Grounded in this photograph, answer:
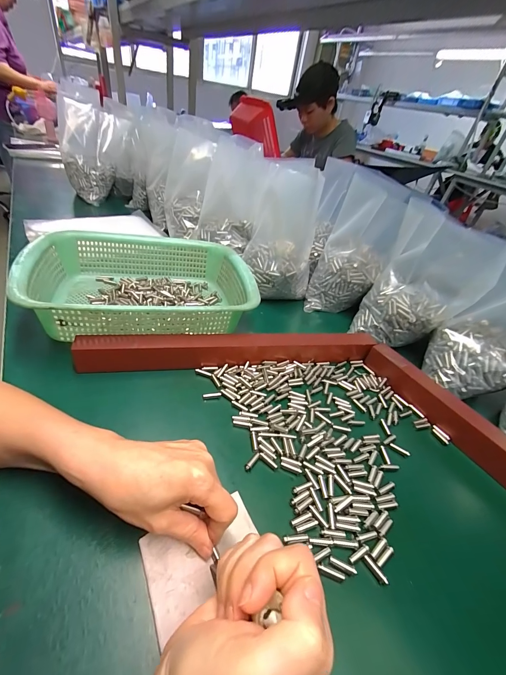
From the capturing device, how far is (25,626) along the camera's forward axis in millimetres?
173

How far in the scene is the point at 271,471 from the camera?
28.5cm

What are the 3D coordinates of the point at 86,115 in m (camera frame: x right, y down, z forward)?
(-0.418, -0.556, 0.717)

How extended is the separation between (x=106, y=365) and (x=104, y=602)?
0.219m

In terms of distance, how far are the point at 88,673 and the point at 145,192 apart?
857 mm

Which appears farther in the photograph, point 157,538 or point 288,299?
point 288,299

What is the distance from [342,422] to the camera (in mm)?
346

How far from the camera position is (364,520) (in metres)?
0.260

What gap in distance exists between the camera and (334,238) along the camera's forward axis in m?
0.524

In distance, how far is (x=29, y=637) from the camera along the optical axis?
17.0cm

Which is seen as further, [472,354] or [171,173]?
[171,173]

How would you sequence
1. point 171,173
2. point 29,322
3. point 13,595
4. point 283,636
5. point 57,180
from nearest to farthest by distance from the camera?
point 283,636, point 13,595, point 29,322, point 171,173, point 57,180

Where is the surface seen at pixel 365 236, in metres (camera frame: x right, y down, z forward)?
(0.187, -0.168, 0.490)

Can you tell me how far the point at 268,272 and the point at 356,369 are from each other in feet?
0.694

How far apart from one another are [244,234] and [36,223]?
15.88 inches

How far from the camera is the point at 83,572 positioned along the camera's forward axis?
0.200m

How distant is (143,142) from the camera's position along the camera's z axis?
2.416 ft

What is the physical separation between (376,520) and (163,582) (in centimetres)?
18.5

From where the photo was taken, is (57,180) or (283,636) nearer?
(283,636)

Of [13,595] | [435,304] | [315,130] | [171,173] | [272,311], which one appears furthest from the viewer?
[315,130]

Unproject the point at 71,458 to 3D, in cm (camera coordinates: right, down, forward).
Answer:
(-12.7, 8.4, 19.7)

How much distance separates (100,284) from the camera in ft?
1.511

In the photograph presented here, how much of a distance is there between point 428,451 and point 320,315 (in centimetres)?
27.0
